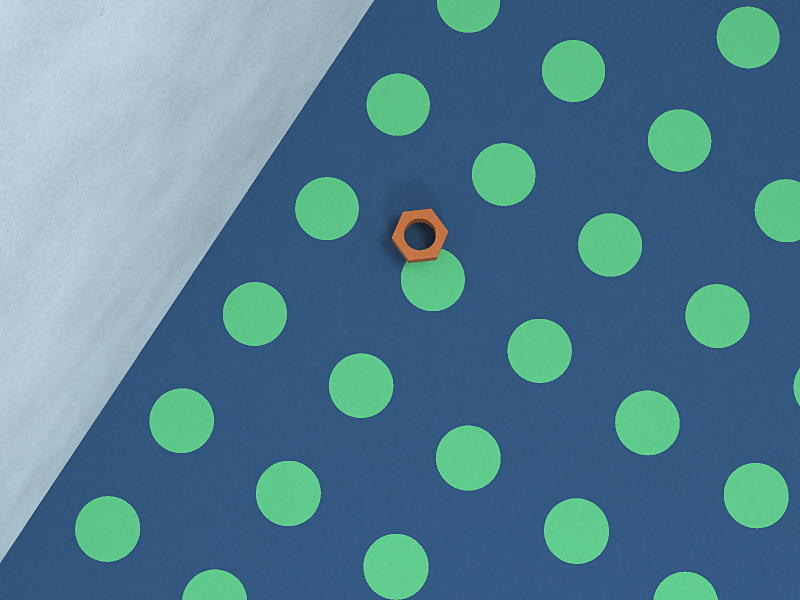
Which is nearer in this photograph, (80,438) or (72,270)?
(72,270)

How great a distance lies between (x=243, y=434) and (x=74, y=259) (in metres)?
0.119

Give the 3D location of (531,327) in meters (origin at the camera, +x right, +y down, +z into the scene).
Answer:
(0.035, 0.007, 0.392)

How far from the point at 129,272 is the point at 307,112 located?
0.296ft

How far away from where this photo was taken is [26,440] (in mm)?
332

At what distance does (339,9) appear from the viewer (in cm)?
36.7

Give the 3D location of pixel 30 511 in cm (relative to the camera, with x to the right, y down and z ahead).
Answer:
(-9.5, 5.4, 38.3)

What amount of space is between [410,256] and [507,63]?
5.9cm

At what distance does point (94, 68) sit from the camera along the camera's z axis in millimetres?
227

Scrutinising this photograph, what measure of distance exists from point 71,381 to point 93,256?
0.056 m

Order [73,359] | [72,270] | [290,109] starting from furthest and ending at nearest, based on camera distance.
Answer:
1. [290,109]
2. [73,359]
3. [72,270]

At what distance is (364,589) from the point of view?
0.386m

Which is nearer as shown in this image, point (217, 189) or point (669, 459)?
point (217, 189)

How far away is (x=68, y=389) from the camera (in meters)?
0.340

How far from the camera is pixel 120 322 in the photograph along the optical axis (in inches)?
13.73

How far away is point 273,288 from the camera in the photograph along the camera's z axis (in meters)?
0.393

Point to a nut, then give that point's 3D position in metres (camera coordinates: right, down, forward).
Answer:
[423,218], at (0.006, -0.021, 0.388)

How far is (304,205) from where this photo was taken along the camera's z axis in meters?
0.395
